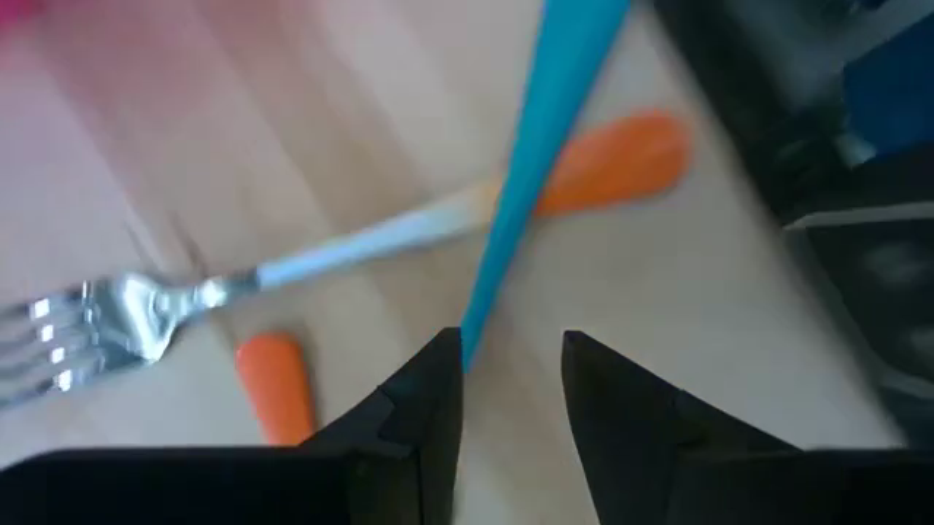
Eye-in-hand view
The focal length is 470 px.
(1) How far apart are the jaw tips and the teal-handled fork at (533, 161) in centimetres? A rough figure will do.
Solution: 5 centimetres
